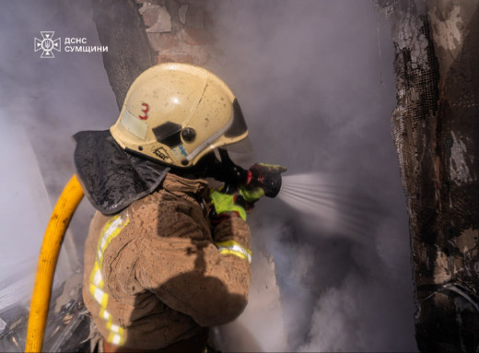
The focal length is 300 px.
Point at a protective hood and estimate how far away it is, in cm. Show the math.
Location: (113, 172)
Edge pixels: (75, 148), (148, 194)
Apparent span = √((148 - 75)² + (194 - 148)²) = 86 px
Actual span ≈ 18.8 cm
Depth = focal length · actual span / apparent span = 300 · 18.8 / 86 = 65.6 cm
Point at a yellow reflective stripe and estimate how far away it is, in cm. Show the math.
Location: (99, 277)
Edge pixels: (108, 341), (110, 217)
Apparent span = √((110 - 108)² + (341 - 217)²) = 124 px
Actual span ≈ 29.5 cm
Depth = focal length · actual span / apparent span = 300 · 29.5 / 124 = 71.4 cm
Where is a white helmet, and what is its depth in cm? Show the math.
Location: (178, 114)
Edge pixels: (110, 129), (240, 111)
Apparent span = √((240 - 110)² + (129 - 111)²) = 131 px
Actual span ≈ 30.4 cm
Depth = focal length · actual span / apparent span = 300 · 30.4 / 131 = 69.6 cm
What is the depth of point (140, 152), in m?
0.696
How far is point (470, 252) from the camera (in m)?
0.684
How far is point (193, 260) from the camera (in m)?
0.585
